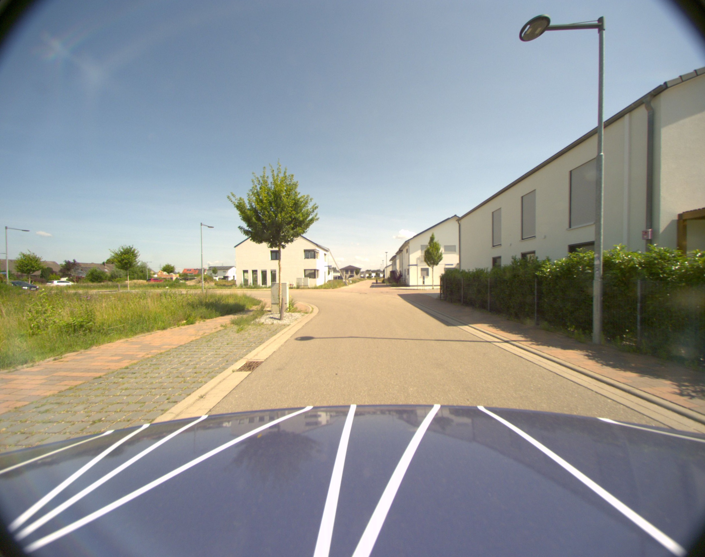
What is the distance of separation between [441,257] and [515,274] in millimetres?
20553

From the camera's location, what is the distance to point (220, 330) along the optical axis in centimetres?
789

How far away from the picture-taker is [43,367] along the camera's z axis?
4699mm

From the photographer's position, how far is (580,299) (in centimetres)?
572

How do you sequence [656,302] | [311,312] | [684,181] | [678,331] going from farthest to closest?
[311,312], [684,181], [656,302], [678,331]

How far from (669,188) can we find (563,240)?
10.6ft

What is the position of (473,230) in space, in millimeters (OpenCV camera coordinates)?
(8425, -3541, 17388)

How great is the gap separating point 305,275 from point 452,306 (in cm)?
2590

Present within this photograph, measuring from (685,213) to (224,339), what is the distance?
12.3 m

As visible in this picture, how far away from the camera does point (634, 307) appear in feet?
15.2

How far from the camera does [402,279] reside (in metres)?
40.1

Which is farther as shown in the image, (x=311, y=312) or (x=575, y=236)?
(x=311, y=312)

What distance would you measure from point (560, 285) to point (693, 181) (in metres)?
4.05

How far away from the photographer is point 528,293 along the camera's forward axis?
7.42 m

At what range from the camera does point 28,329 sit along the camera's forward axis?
6.70 meters

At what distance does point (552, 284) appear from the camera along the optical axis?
6.38 m

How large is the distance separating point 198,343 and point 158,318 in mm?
2666

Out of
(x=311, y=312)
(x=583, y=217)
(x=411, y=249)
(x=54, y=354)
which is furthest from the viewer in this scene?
(x=411, y=249)

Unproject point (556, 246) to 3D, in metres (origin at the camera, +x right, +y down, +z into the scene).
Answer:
(7.85, -1.35, 9.61)

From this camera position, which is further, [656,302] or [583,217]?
[583,217]

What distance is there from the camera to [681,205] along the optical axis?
6087 millimetres

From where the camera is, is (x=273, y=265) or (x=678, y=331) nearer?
(x=678, y=331)

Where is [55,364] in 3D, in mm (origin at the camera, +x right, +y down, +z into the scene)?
(-5826, 1612, 4827)
